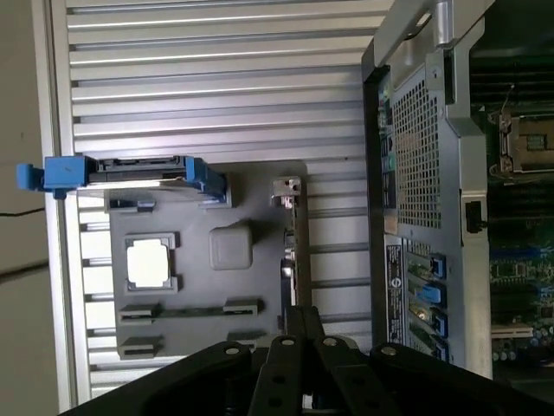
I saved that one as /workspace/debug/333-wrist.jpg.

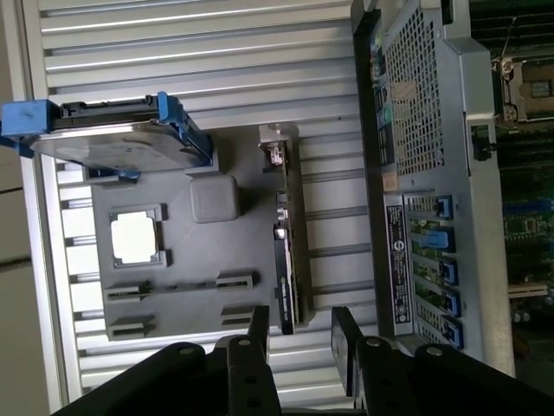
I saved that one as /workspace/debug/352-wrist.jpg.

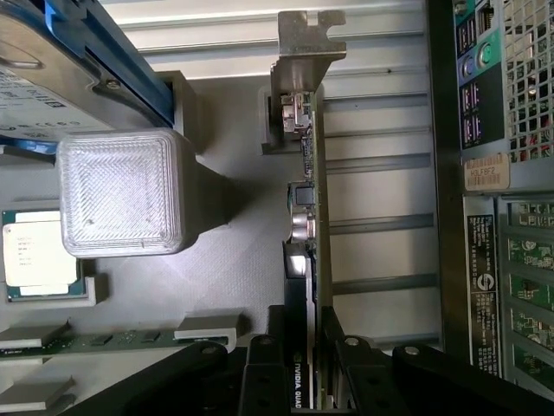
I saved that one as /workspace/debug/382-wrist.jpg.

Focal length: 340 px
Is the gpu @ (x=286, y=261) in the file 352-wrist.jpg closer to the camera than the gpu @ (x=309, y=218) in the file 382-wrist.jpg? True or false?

false

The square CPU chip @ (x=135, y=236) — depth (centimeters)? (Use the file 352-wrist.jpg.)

33.6

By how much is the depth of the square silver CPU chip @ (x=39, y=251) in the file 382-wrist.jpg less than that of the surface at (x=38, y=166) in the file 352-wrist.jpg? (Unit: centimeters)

16.0

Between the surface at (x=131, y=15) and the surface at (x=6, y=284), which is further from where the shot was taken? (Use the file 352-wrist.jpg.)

surface at (x=6, y=284)

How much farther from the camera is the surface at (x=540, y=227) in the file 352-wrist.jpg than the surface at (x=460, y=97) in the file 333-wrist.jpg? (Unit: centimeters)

11.7

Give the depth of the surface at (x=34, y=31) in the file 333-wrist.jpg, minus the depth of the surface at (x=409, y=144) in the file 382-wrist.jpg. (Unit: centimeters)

15.7

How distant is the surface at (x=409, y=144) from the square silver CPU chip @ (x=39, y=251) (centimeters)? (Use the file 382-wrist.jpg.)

23.4

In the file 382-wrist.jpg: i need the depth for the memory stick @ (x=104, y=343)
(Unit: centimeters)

20.4

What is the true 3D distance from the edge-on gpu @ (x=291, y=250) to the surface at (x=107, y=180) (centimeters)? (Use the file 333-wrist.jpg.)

15.4

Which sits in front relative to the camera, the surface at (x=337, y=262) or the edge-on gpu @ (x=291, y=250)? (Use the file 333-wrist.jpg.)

edge-on gpu @ (x=291, y=250)

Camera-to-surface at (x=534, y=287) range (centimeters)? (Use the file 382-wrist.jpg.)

17.4

